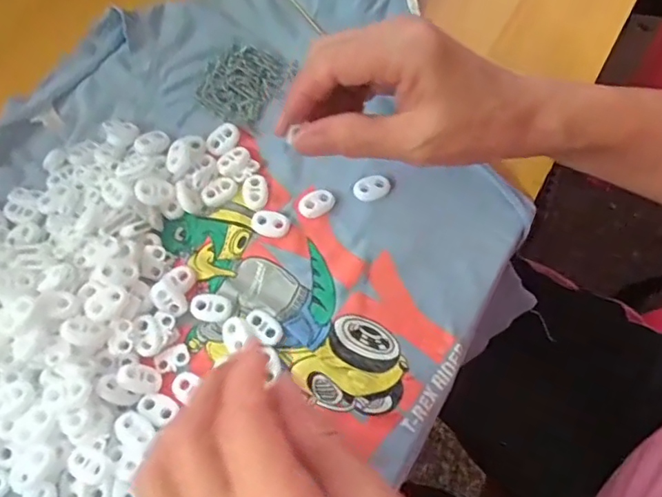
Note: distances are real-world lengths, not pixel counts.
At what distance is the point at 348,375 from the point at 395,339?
0.109 ft

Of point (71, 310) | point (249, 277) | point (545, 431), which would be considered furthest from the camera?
point (545, 431)

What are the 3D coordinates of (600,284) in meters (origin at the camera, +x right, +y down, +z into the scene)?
(0.458, 0.060, 0.916)

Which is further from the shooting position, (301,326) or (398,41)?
(301,326)

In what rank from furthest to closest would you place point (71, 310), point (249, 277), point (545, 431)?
point (545, 431)
point (249, 277)
point (71, 310)

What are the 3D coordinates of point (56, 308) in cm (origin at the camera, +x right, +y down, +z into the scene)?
(-14.2, 3.1, 28.0)

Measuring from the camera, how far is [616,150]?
0.292 meters

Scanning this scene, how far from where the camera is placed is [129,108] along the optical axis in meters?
0.354

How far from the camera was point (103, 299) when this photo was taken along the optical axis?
0.286 metres

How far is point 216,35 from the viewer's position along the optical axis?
377 millimetres

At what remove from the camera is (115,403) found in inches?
10.92

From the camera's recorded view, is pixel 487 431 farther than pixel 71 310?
Yes

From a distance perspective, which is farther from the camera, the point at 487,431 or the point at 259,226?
the point at 487,431

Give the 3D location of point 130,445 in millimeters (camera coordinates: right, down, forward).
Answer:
(-100, 98, 269)

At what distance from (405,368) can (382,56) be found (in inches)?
6.38

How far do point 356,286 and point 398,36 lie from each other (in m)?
0.136

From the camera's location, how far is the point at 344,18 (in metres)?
0.371

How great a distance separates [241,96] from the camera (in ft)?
1.163

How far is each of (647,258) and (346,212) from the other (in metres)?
0.739

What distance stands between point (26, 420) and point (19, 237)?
0.105 m

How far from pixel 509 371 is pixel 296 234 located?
26.9 centimetres

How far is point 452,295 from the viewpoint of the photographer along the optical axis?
0.314 metres

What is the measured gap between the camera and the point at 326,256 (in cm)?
32.0
